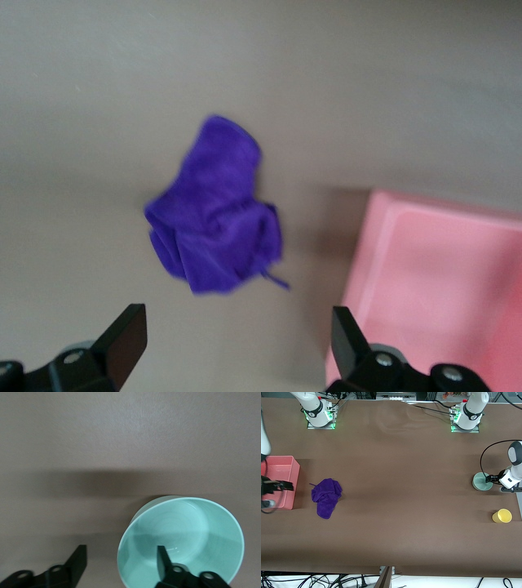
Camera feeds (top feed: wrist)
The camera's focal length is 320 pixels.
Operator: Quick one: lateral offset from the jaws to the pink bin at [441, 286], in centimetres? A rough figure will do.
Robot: The arm's lateral step to align the jaws with the pink bin at [441, 286] is 27 centimetres right.
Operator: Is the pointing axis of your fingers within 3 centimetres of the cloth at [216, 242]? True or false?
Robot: false
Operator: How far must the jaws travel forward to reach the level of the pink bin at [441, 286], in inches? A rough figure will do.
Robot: The approach-axis offset between the TCP and the pink bin at [441, 286] is 11 inches.
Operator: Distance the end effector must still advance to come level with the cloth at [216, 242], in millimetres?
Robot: Moving straight along its axis, the tool tip reaches the level of the cloth at [216, 242] after 241 millimetres.
